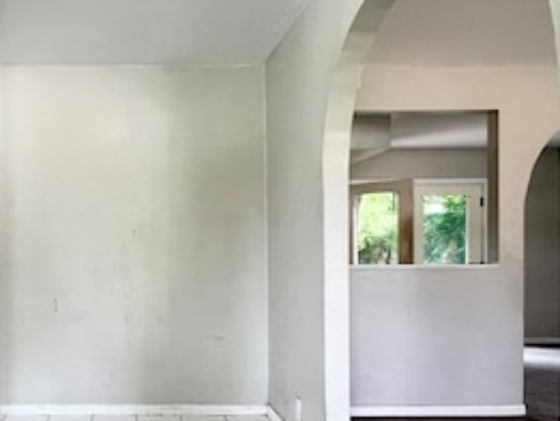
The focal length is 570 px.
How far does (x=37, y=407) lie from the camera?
3649 mm

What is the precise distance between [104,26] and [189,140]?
1072 millimetres

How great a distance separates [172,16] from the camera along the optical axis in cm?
324

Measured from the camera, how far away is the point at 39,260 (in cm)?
376

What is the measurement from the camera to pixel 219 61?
4079 mm

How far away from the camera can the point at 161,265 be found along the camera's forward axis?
13.1 feet

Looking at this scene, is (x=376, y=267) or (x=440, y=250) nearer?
(x=376, y=267)

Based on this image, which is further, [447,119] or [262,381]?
[447,119]

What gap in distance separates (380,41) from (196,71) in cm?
121

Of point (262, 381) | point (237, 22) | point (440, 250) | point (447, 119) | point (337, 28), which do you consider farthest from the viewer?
point (440, 250)

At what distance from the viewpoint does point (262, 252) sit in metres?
4.17

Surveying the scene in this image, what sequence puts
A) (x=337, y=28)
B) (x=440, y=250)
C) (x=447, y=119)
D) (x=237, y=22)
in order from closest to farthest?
(x=337, y=28) < (x=237, y=22) < (x=447, y=119) < (x=440, y=250)

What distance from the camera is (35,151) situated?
149 inches

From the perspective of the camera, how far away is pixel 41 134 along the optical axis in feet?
12.5

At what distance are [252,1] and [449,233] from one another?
5.19m

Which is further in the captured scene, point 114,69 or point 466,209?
point 466,209

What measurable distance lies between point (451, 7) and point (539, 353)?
5009 mm

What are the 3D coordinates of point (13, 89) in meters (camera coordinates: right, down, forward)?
(-1.89, -0.88, 3.77)

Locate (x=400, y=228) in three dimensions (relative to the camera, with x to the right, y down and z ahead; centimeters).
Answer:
(140, 26, 788)

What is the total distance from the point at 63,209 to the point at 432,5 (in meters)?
2.55

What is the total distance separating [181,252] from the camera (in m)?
4.03

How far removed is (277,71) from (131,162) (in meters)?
1.15

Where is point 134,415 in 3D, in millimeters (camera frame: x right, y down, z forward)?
(-1035, 1455, 3802)
